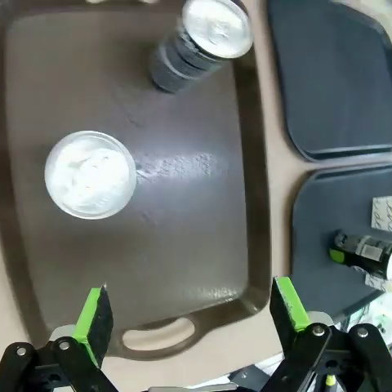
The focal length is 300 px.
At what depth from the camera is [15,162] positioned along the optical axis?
24.5 centimetres

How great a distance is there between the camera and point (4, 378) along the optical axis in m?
0.07

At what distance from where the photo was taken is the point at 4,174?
237 mm

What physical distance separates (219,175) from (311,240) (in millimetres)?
180

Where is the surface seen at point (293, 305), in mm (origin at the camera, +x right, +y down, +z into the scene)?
(39, 44, 109)

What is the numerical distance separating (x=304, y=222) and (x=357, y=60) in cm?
29.4

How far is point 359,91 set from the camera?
420mm

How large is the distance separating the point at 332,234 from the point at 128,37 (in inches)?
15.21

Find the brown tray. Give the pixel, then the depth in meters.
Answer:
(184,246), 0.323 meters

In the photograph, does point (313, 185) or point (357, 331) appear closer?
point (357, 331)

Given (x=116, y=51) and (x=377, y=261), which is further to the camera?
(x=377, y=261)

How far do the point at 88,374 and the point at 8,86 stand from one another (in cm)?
27.1

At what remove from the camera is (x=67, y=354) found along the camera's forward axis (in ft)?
0.27

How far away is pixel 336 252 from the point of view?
15.80 inches

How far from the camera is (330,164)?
40.5cm

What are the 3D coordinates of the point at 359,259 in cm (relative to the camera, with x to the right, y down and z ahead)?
(22.7, 8.6, 36.1)

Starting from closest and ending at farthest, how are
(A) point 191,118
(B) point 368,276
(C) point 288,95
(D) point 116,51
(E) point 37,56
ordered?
(E) point 37,56, (D) point 116,51, (A) point 191,118, (C) point 288,95, (B) point 368,276

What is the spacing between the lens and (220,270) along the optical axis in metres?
0.34
